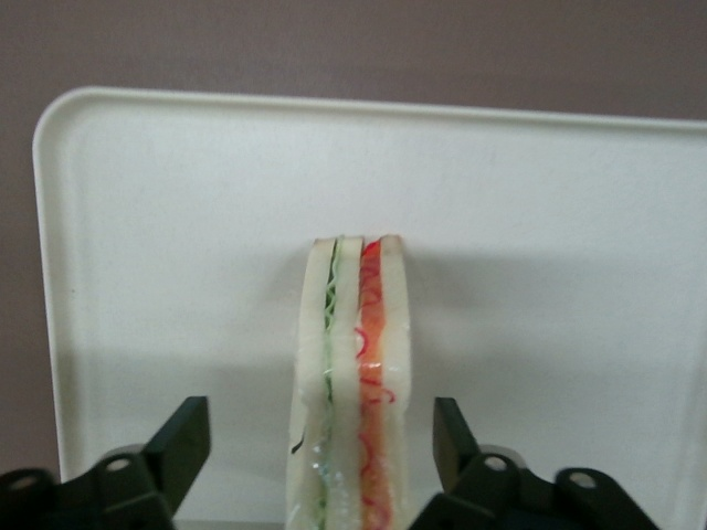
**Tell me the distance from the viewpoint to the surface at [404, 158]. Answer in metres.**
about 0.224 m

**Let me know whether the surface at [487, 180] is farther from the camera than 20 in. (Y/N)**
N

